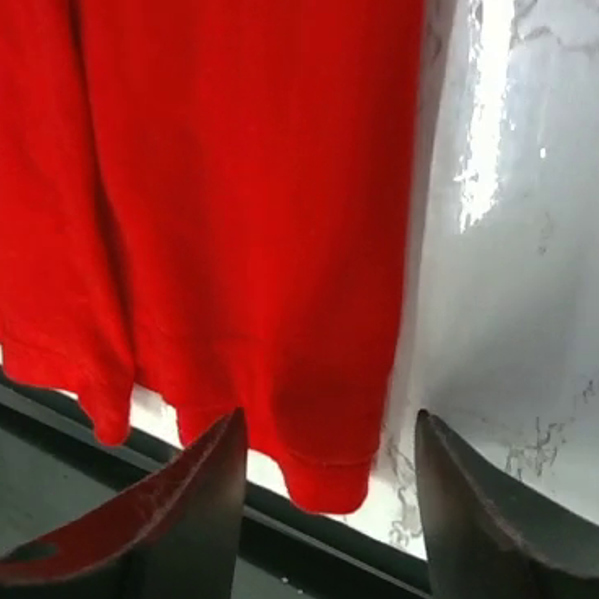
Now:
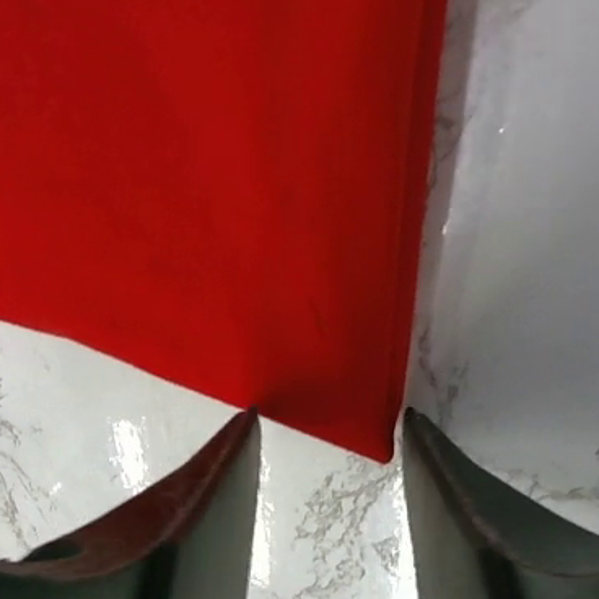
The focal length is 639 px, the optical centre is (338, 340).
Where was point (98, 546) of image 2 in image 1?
on the gripper
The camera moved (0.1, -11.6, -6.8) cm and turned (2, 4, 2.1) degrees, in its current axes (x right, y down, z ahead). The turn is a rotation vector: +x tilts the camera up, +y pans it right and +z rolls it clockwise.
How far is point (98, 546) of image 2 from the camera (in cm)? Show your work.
Same point in image 1: it moves with the camera, so can't triangulate
Depth by eye ≈ 7.5 cm
